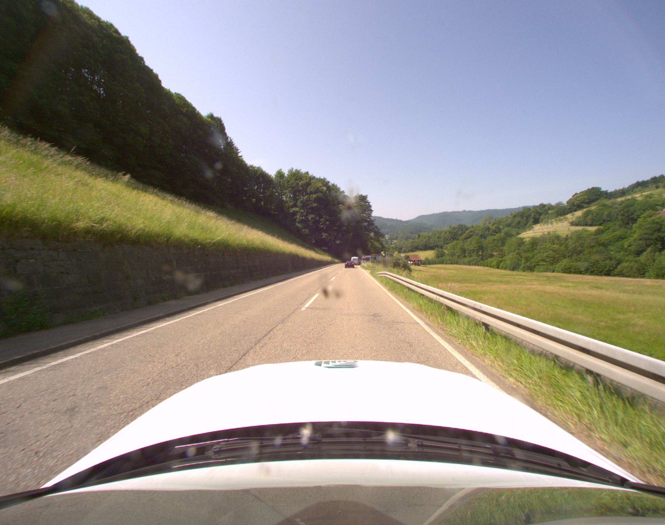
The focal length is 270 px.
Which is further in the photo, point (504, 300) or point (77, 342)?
point (504, 300)

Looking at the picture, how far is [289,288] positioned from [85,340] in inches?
396

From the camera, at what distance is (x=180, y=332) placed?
6.01m

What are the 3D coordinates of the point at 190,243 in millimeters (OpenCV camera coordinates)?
(-6436, -855, 12092)

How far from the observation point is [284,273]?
26.9 meters

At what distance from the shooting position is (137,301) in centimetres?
844

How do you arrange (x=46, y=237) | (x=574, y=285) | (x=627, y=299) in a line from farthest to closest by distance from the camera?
1. (x=574, y=285)
2. (x=627, y=299)
3. (x=46, y=237)

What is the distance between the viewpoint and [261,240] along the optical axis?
21.7m

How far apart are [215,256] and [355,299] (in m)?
8.13

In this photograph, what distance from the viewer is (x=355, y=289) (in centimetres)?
1410

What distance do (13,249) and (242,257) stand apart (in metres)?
12.0

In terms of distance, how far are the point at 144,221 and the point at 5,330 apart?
4904mm

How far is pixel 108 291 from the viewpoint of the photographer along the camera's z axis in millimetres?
7562

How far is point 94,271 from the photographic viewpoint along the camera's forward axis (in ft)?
24.0

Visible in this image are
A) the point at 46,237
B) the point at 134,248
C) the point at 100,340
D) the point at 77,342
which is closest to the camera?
the point at 77,342

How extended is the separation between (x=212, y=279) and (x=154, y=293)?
13.1 feet

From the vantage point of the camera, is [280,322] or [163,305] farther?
[163,305]

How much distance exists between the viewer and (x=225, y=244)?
50.0ft

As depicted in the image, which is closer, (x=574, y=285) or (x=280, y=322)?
(x=280, y=322)

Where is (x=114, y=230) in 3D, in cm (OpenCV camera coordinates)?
(-656, -96, 803)

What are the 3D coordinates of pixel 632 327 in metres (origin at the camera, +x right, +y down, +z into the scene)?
(34.72, 7.45, 31.04)

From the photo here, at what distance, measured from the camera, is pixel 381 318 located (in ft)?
23.0

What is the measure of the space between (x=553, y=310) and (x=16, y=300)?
174ft
